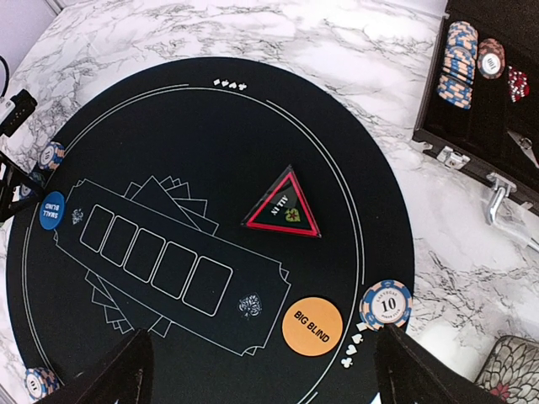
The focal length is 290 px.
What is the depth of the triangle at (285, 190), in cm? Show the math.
True span ≈ 6.0 cm
Edges: (281, 231), (289, 165)
Apparent span = √((289 − 281)² + (231 − 165)²) = 66 px
Depth = focal length × true span ÷ apparent span = 290 × 6.0 ÷ 66 = 26.4 cm
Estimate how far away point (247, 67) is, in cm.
31.3
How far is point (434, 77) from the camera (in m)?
0.244
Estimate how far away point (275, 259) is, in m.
0.241
